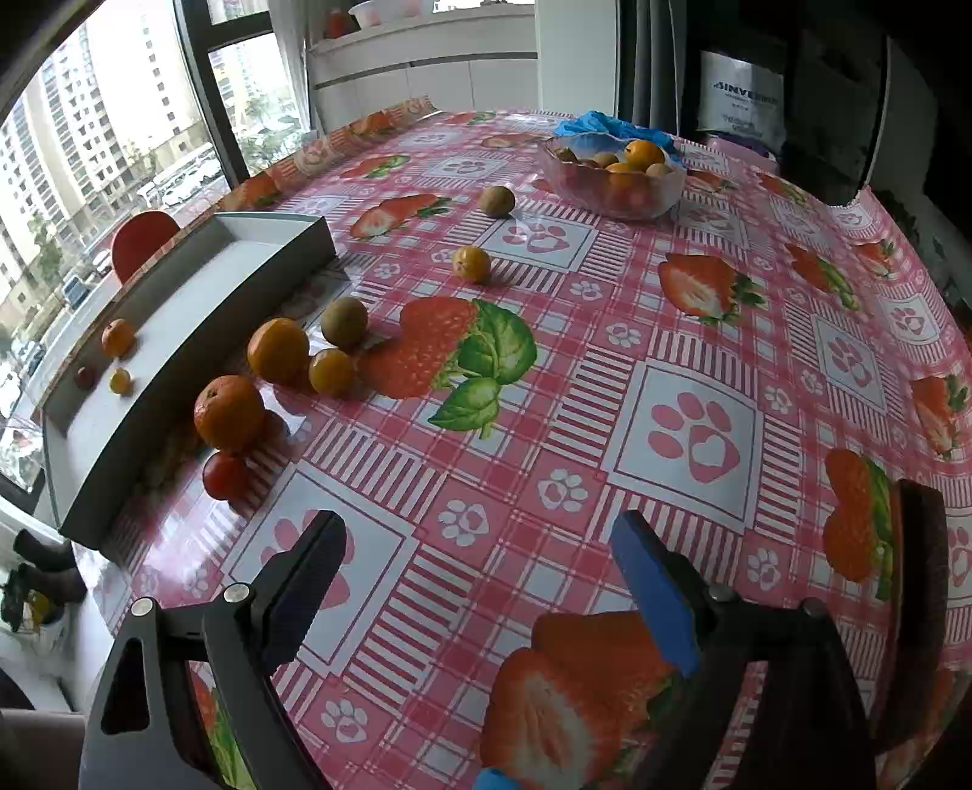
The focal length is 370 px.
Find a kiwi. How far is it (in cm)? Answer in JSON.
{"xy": [344, 322], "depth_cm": 18.5}
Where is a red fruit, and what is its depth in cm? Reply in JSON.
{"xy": [225, 476], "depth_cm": 14.4}
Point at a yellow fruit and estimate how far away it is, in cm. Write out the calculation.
Location: (330, 371)
Endpoints: (326, 396), (337, 349)
Size in pixels = √((337 − 326)² + (396 − 349)²) = 48 px
Real size ≈ 2.4 cm
Distance = focal length × real size / size in pixels = 370 × 2.4 / 48 = 18.5 cm
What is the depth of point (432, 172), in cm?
34.1
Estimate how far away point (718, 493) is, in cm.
13.4
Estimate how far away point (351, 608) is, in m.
0.125
